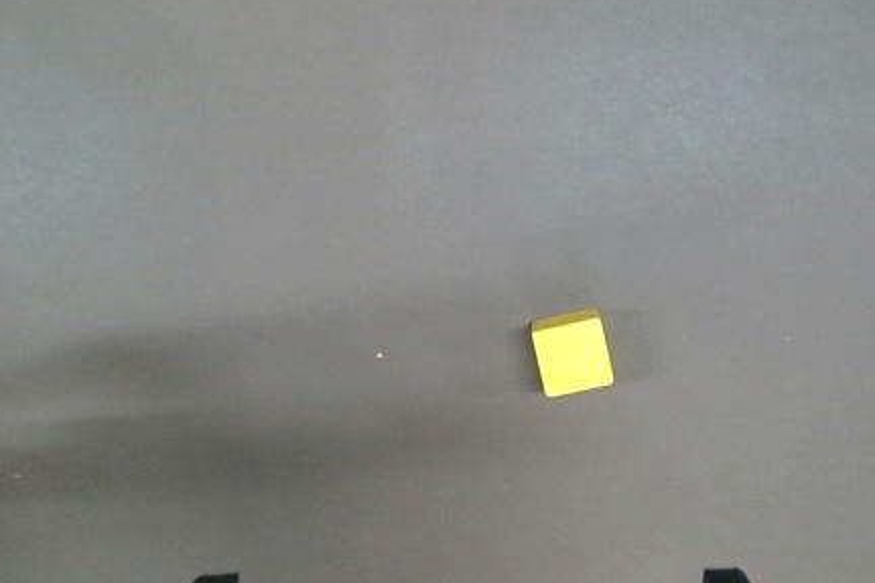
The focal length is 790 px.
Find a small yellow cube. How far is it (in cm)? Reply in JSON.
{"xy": [571, 354], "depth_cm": 55.2}
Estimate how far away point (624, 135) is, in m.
0.576
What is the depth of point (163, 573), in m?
0.639
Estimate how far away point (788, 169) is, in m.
0.574
